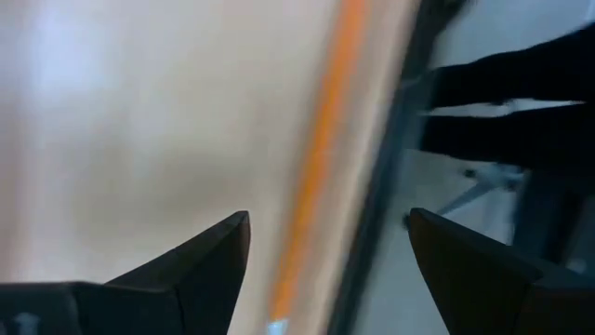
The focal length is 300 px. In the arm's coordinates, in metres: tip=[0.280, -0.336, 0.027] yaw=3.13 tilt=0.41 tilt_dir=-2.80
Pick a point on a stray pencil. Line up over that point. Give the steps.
Stray pencil: pixel (315, 176)
Going straight down, the gripper lands at: (301, 203)
Offset right in the picture ≈ 0.006 m
Offset up in the picture ≈ 0.012 m
Picture right, in the arm's axes = (cos(yaw), sin(yaw)) = (cos(3.13), sin(3.13)) = (-1.000, 0.012)
Picture up, in the arm's axes = (-sin(yaw), cos(yaw)) = (-0.012, -1.000)
Move = offset right × picture right + offset up × picture up = 0.006 × (-1.000, 0.012) + 0.012 × (-0.012, -1.000) = (-0.006, -0.012) m
Target = tip + move = (0.280, -0.336) + (-0.006, -0.012) = (0.274, -0.348) m
Length of the move = √((-0.006)² + (-0.012)²) = 0.013 m
Lined up before moving (within 0.02 m)? 0.013 < 0.02, so yes
